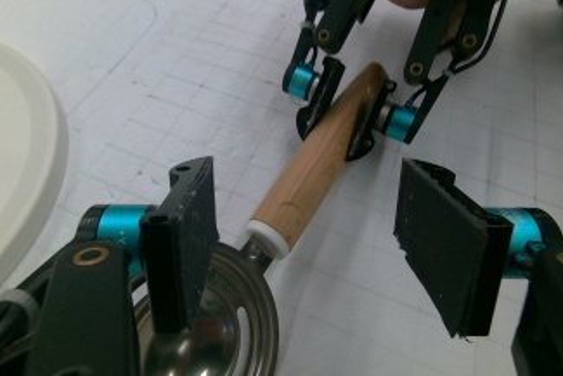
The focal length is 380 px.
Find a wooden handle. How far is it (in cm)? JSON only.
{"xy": [290, 207], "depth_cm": 14.6}
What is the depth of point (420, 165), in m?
0.099
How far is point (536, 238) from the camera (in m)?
0.075
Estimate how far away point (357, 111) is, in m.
0.179
